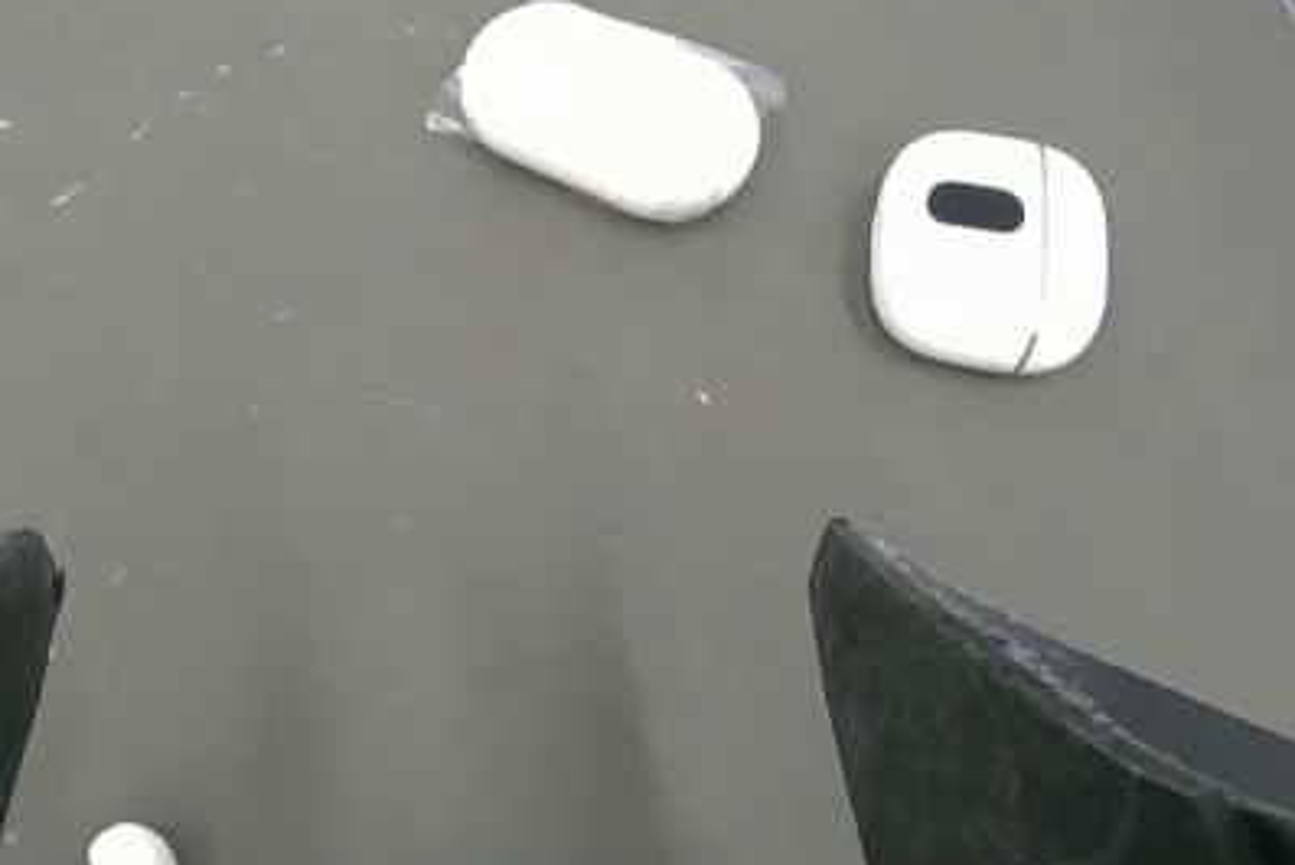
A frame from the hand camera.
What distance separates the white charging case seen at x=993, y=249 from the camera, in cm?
24.8 cm.

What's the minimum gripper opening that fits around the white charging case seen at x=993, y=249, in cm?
4.5 cm.

